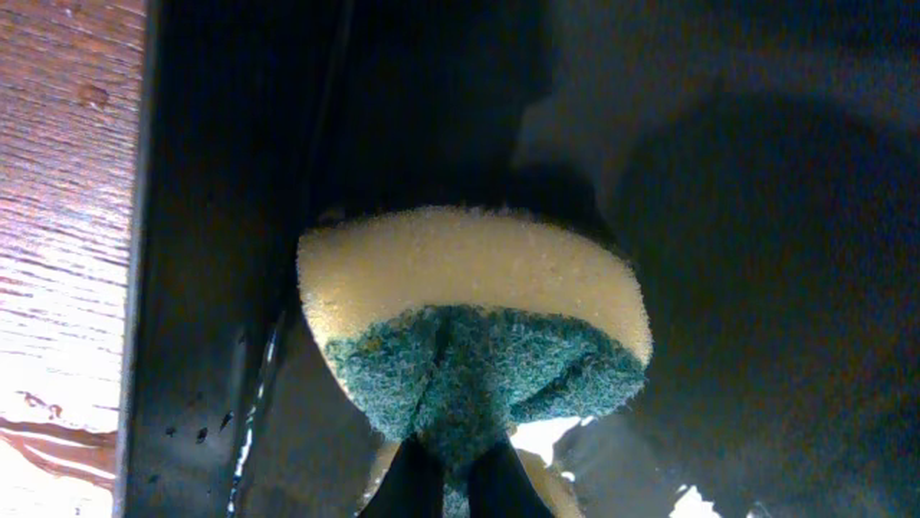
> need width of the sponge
roughly 52 millimeters
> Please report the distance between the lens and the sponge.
72 millimeters or so.
